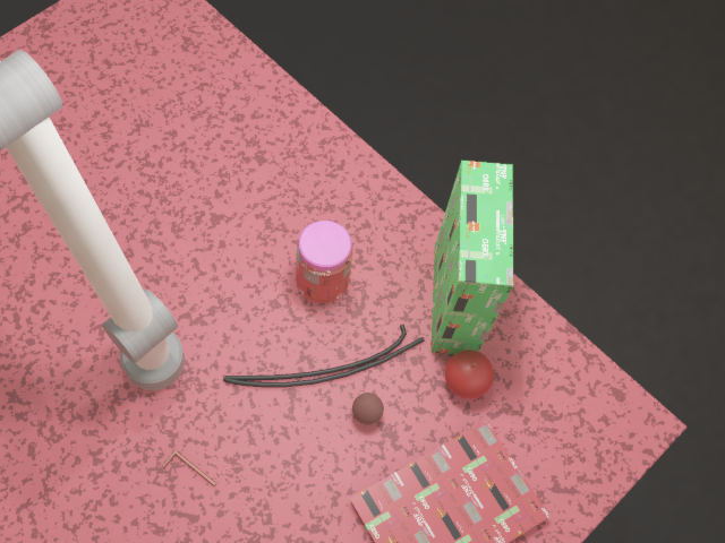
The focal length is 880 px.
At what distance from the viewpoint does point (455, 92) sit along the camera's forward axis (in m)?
2.28

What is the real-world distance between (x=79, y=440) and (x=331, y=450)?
313mm

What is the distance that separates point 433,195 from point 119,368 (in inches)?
45.96

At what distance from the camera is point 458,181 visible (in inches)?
41.47

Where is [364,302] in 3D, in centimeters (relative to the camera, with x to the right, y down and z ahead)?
(0.2, 4.2, 119.1)

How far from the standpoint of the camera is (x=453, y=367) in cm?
110.8

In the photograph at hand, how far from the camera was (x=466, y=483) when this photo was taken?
1.08 m

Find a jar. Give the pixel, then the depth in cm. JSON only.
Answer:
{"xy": [323, 261], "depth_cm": 109.0}

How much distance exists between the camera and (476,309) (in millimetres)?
1034

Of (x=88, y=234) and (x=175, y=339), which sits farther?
(x=175, y=339)

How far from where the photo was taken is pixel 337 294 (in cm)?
116.9

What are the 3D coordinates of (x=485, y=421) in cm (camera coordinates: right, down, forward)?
(15.4, 18.8, 111.6)

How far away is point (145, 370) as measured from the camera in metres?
1.09

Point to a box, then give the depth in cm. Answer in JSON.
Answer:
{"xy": [472, 257], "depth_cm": 98.4}

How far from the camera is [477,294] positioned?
1.00m

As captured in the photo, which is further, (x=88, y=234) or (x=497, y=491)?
(x=497, y=491)

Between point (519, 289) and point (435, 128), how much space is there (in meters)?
1.08

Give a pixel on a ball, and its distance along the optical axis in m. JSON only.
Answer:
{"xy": [367, 408], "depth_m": 1.086}

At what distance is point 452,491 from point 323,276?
30.6 centimetres
